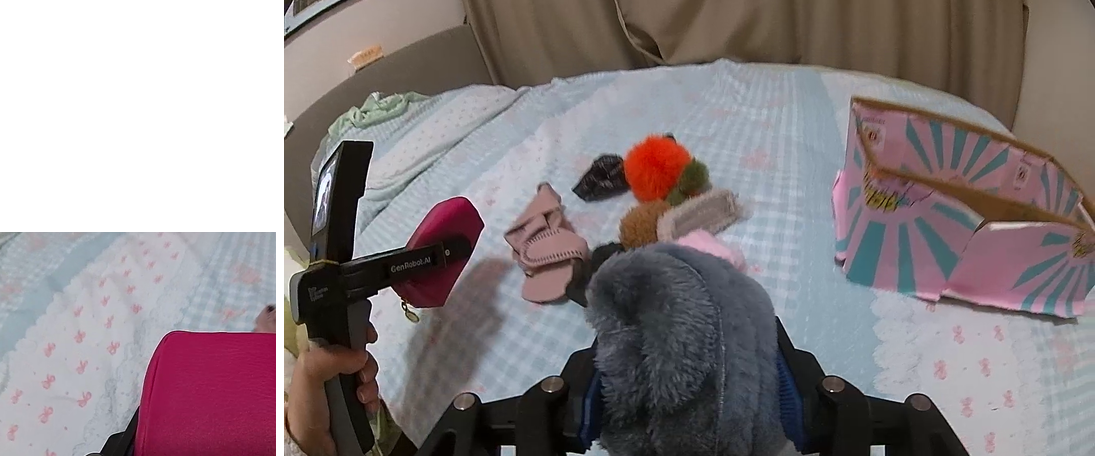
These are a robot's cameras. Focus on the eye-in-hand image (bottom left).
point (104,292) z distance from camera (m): 0.306
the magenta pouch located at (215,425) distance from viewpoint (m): 0.076
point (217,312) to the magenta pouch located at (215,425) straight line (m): 0.194
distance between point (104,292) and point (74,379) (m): 0.127
